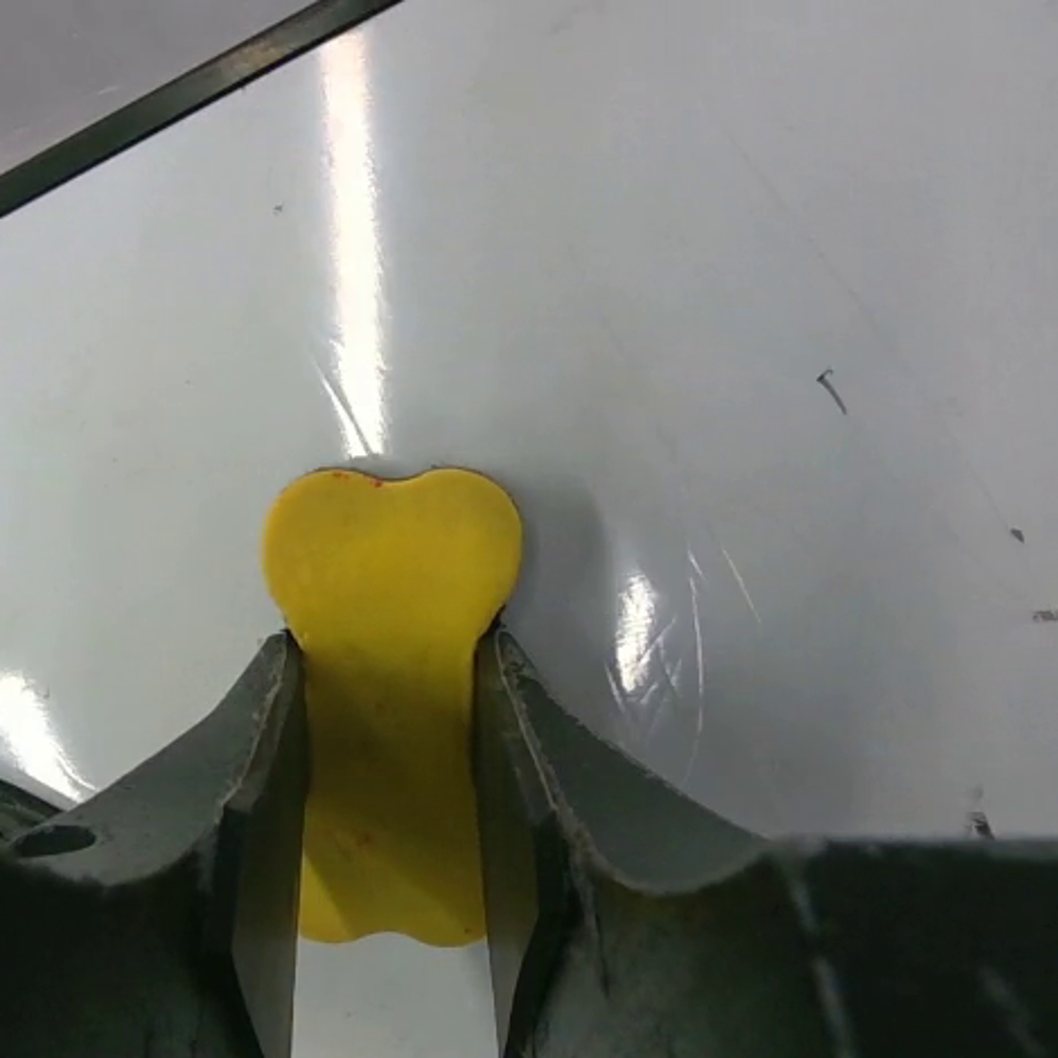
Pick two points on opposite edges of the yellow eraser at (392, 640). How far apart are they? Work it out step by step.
True span: about 6.6 cm
Edge pixels: (392, 481), (392, 930)
Span in the image = 930 - 481 = 449 px
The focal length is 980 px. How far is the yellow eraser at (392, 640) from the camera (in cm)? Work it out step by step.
Depth = focal length * true span / span in the image = 980 * 6.6 / 449 = 14.4 cm
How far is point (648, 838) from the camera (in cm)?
7.4
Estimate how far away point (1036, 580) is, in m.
0.161
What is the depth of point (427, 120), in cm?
15.2
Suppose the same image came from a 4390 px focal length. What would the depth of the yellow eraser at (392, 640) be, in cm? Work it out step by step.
Depth = focal length * true span / span in the image = 4390 * 6.6 / 449 = 64.5 cm
